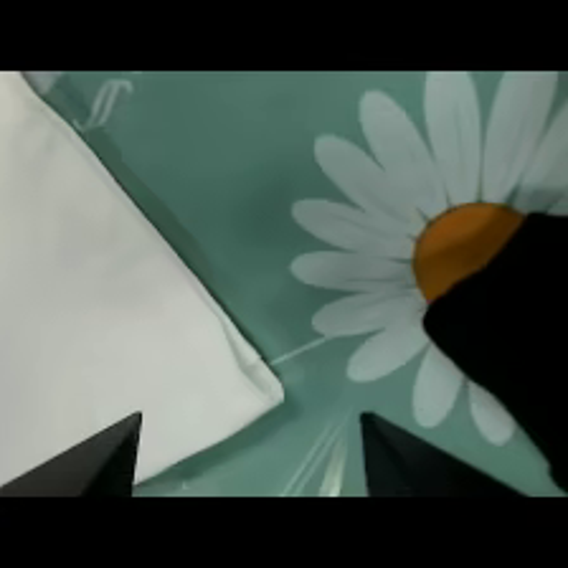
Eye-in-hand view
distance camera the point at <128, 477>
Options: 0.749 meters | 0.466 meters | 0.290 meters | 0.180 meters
0.180 meters
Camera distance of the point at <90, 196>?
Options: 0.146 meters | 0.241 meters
0.241 meters
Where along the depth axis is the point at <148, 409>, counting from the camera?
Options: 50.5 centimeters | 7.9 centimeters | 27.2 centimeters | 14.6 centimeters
27.2 centimeters
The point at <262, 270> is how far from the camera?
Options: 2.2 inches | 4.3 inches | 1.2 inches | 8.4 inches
8.4 inches
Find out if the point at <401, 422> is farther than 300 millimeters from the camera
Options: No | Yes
No
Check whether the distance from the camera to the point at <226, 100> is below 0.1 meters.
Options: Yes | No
No
